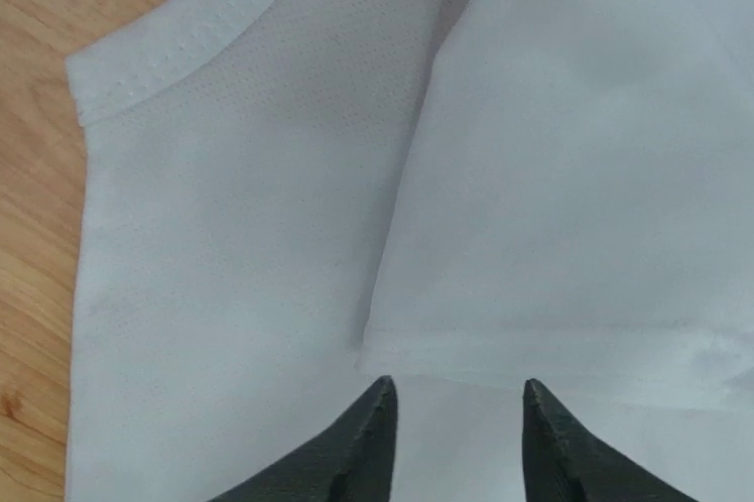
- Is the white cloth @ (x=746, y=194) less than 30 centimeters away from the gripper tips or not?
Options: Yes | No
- Yes
